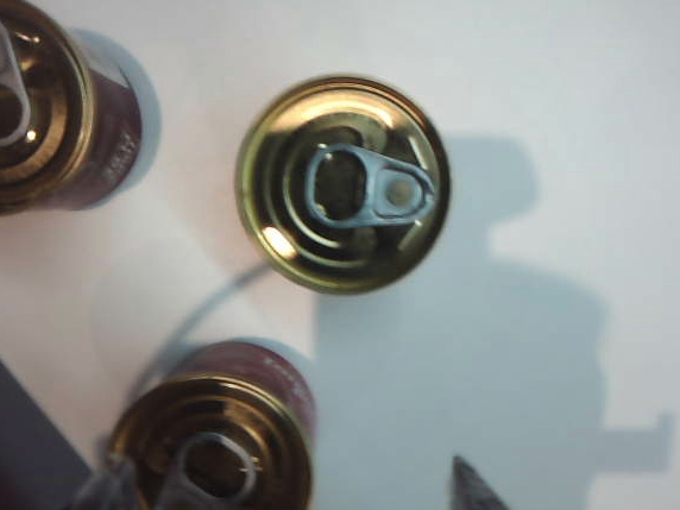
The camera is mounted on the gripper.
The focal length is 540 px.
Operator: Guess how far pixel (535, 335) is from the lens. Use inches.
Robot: About 7.0 in
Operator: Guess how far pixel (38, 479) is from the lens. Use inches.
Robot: About 7.1 in
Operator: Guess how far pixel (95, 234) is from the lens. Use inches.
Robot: About 6.8 in
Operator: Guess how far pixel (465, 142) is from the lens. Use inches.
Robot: About 6.8 in
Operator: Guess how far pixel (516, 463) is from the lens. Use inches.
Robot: About 7.2 in
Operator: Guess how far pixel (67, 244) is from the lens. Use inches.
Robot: About 6.9 in
